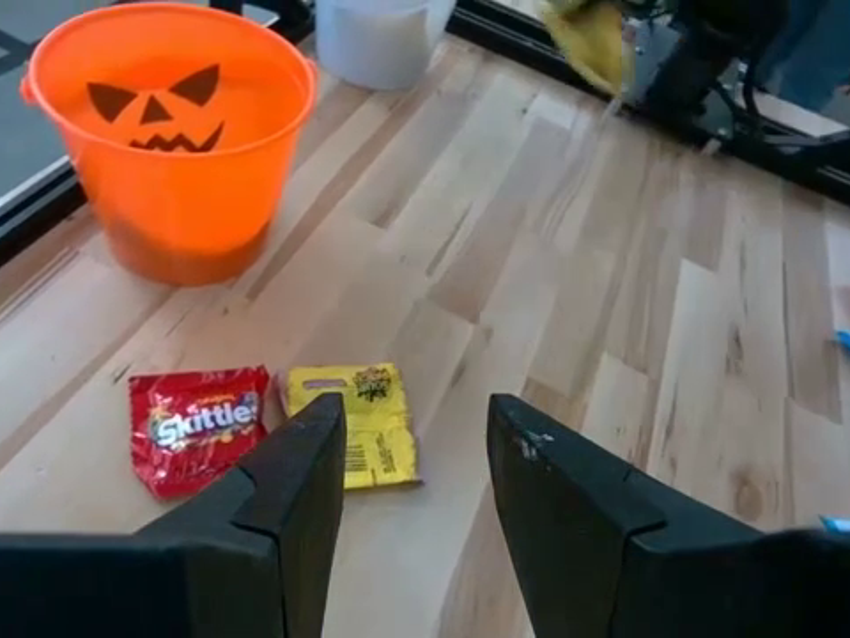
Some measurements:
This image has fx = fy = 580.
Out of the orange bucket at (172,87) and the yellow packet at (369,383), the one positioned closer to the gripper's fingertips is the yellow packet.
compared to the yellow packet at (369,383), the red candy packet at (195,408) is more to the left in this shot.
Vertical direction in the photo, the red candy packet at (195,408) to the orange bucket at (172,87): up.
